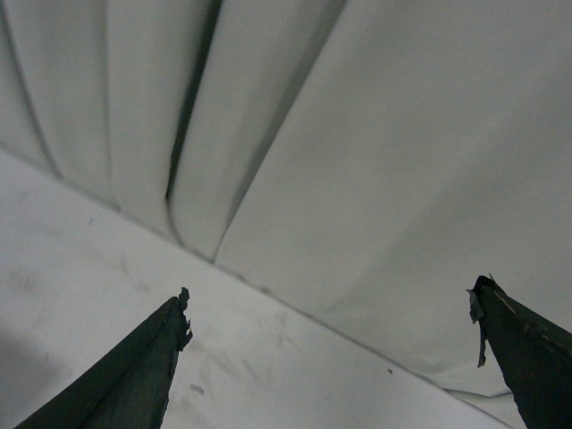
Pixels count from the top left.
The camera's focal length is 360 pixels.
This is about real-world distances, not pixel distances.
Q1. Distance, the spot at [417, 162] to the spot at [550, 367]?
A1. ~18.1 cm.

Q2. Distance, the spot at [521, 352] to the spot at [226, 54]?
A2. ~21.8 cm.

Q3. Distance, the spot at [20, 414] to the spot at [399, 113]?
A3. ~36.2 cm.

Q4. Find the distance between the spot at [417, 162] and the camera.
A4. ~23.8 cm.

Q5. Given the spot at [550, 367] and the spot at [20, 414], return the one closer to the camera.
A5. The spot at [550, 367].

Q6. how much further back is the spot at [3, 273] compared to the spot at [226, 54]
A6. ~11.9 cm.

